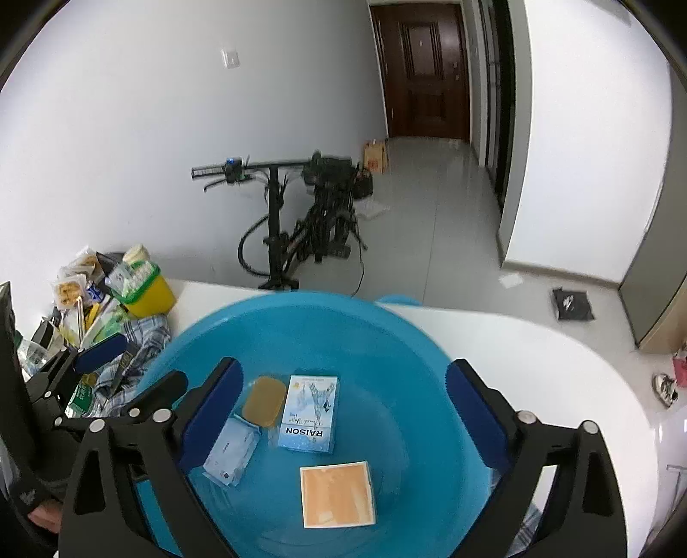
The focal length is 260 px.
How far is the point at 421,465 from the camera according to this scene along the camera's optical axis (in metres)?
0.187

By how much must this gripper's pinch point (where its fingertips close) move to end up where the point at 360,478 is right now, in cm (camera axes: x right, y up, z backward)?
(1.4, -11.8, -4.2)

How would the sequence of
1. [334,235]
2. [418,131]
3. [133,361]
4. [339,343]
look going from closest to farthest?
[339,343], [133,361], [334,235], [418,131]

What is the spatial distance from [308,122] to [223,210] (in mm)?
927

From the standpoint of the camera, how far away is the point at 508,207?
1266 millimetres

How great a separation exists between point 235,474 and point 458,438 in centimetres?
22.8

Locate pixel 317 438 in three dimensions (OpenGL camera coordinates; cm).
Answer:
(-2.5, -15.3, -23.4)

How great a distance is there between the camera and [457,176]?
2319 mm

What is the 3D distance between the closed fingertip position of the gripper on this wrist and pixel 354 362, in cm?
15.3

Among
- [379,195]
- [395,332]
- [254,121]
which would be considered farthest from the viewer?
[379,195]

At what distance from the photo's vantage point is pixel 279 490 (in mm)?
214

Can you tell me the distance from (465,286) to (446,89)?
306.0cm

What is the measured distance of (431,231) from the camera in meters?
1.708

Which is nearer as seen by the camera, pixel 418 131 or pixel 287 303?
pixel 287 303

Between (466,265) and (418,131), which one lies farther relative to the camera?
(418,131)

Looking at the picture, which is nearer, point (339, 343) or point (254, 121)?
point (339, 343)

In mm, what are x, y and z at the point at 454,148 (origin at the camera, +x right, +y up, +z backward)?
(1505, 1837, -2938)

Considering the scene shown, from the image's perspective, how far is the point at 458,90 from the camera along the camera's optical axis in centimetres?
257.3

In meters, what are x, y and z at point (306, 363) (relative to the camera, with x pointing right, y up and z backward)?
(-0.042, -0.091, -0.302)

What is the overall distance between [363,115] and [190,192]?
2.306 metres

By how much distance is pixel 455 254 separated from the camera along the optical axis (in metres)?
1.517

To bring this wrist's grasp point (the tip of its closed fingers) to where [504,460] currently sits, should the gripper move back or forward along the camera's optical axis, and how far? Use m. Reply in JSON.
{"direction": "back", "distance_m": 0.071}

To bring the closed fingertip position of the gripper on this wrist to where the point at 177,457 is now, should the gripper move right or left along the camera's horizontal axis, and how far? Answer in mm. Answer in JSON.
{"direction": "left", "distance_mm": 51}

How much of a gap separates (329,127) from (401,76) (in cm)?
212.4

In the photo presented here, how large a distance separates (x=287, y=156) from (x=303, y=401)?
1.422m

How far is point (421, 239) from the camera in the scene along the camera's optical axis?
1662 mm

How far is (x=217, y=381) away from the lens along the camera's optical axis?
90 mm
